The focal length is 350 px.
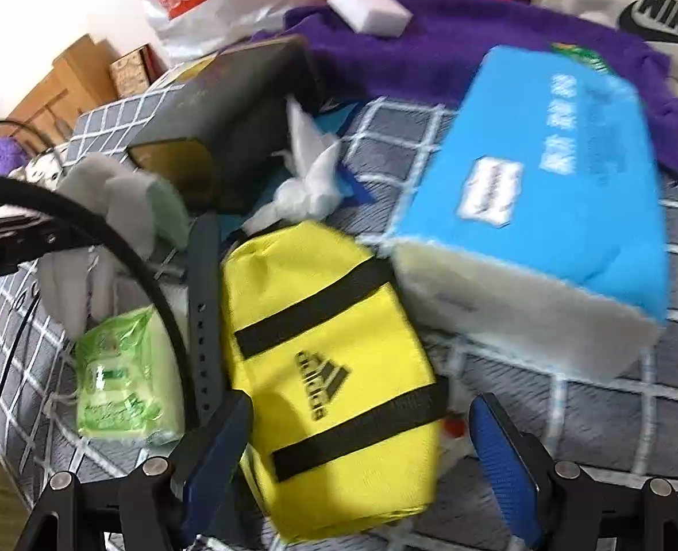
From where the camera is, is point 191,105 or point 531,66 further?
point 191,105

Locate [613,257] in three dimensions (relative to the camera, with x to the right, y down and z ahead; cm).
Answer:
(7.6, -0.7, 7.7)

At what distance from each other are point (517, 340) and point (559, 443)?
4.3 cm

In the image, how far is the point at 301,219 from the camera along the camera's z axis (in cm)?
16.7

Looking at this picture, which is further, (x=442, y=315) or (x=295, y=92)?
(x=295, y=92)

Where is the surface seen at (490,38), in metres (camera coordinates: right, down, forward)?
(0.142, -0.237, 0.266)

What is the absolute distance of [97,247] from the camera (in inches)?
6.64

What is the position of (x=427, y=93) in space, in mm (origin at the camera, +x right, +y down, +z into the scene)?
(58, -125, 214)

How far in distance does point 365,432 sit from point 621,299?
83 mm

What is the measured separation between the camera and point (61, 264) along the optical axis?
0.515 ft

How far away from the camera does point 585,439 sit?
0.096 m

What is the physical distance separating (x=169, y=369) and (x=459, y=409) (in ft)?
0.364

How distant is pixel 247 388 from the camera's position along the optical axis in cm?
11.8

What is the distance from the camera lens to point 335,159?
0.195m

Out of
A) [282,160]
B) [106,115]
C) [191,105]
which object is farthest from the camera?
[106,115]

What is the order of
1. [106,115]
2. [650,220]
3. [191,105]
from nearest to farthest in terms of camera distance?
1. [650,220]
2. [191,105]
3. [106,115]

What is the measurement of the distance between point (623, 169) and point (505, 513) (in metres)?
0.115

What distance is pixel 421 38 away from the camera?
0.284 metres

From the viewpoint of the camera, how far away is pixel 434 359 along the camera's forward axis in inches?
5.05

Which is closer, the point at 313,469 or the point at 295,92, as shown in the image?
the point at 313,469

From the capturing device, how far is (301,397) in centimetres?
11.1

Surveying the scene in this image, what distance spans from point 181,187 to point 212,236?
0.084 metres

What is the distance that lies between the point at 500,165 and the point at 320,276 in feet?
0.240
